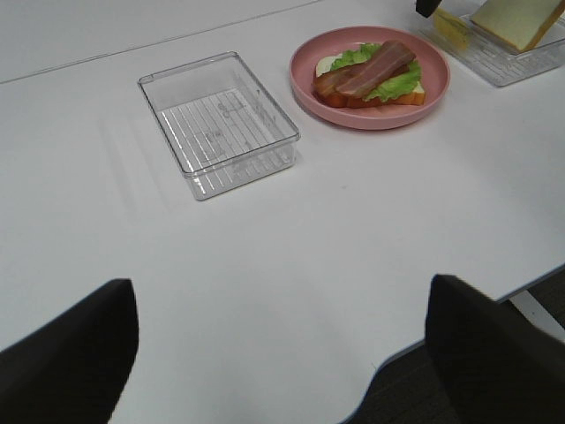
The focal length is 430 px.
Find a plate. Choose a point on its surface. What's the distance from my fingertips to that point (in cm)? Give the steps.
Where the fingertips would meet: at (280, 307), depth ≈ 12.1 cm
Plate: at (330, 43), depth ≈ 63.4 cm
Ahead = object depth − fingertip depth = 63.4 − 12.1 = 51.3 cm
Right of the fingertips ≈ 7.3 cm
Down from the fingertips ≈ -24.8 cm
Straight-line distance = √(ahead² + right² + down²) = √(51.3² + 7.3² + (-24.8)²) = 57.4 cm
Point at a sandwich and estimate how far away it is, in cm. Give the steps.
Location: (372, 75)
Edges: (315, 76), (420, 71)
Size in pixels = √((420 − 315)² + (76 − 71)²) = 105 px
Actual size ≈ 13.5 cm
Distance from the camera = focal length × actual size ÷ size in pixels = 430 × 13.5 ÷ 105 = 55.3 cm
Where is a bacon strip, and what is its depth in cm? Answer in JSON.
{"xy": [393, 55], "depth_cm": 56.2}
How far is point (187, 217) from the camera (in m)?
0.46
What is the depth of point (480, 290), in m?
0.39
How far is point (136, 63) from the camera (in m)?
0.66
